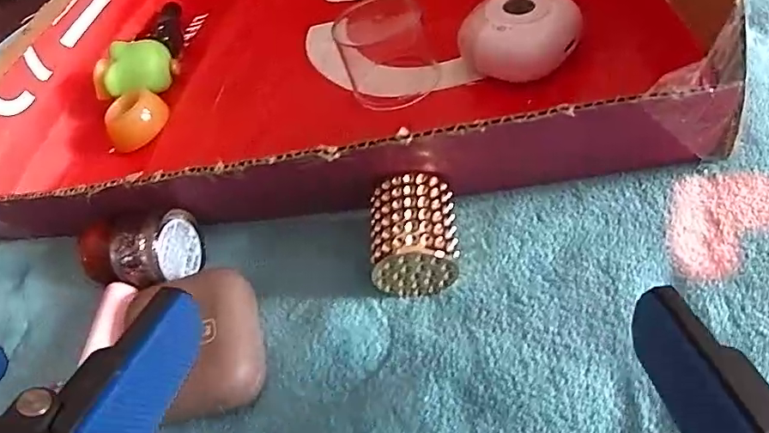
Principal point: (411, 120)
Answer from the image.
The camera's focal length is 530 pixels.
**Using a camera-centered coordinate system with x right, y up, z backward, where is the studded gold cylinder, in cm?**
[0.0, -3.0, -14.0]

